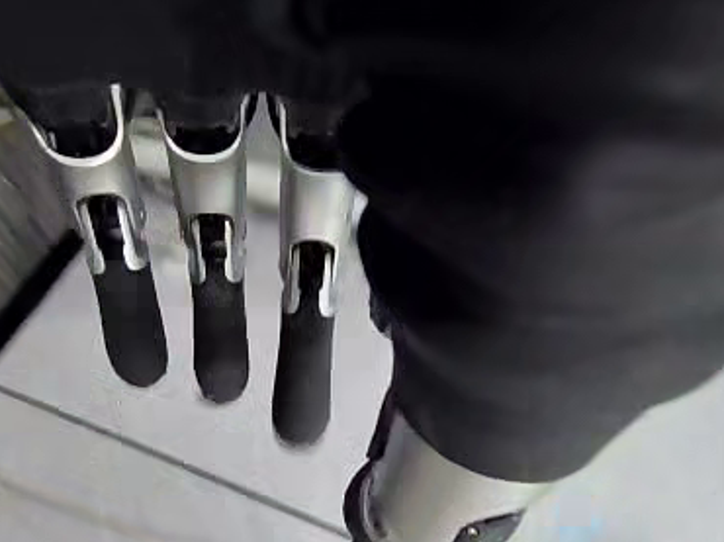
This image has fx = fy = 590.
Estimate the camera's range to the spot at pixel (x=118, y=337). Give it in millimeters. It's 143mm away.
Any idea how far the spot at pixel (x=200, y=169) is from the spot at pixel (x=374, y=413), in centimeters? They're about 59.8cm apart.
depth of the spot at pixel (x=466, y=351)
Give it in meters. Roughly 0.076m from the viewpoint.
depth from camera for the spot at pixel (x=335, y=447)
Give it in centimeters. Around 66.8cm.
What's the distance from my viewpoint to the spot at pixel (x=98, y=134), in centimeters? It's roughly 10.6cm from the lens.
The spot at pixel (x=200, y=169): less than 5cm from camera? No
